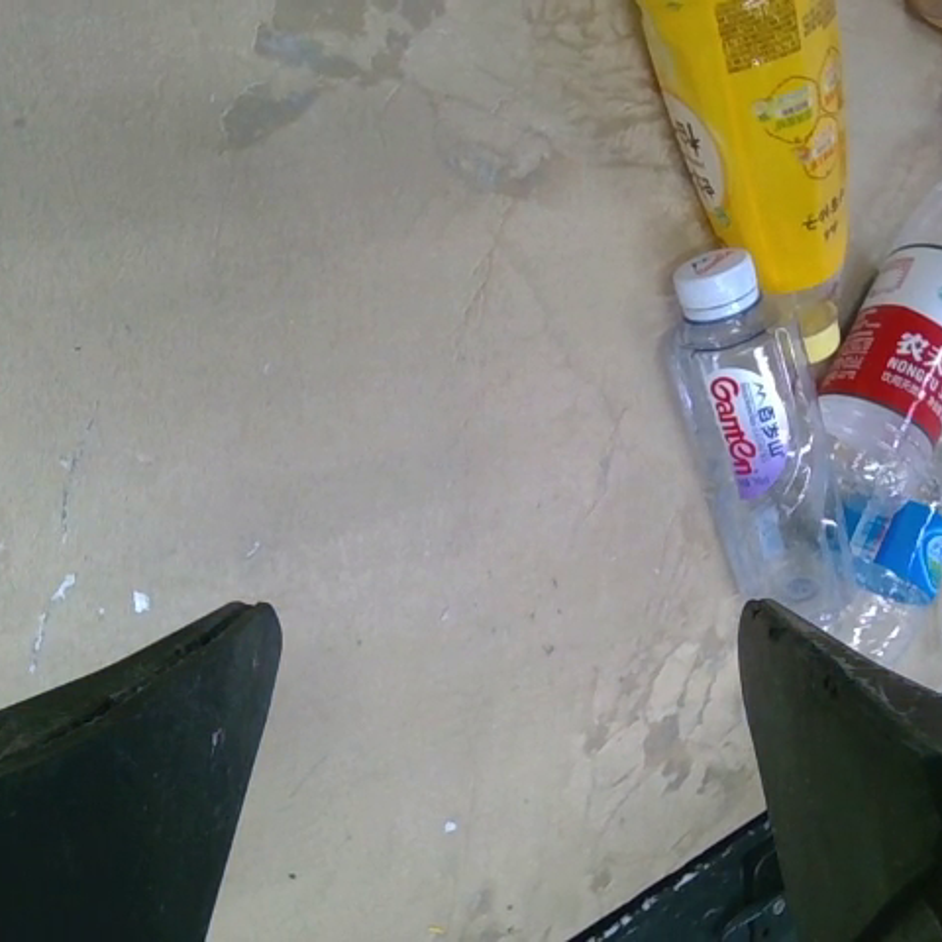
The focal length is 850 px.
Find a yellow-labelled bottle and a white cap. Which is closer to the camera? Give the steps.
Yellow-labelled bottle: pixel (746, 53), depth ≈ 29.1 cm
White cap: pixel (717, 289), depth ≈ 33.0 cm
Compare the depths: 29.1 < 33.0
Closer: yellow-labelled bottle
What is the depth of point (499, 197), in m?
0.307
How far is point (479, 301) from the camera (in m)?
0.310
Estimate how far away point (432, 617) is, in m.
0.325
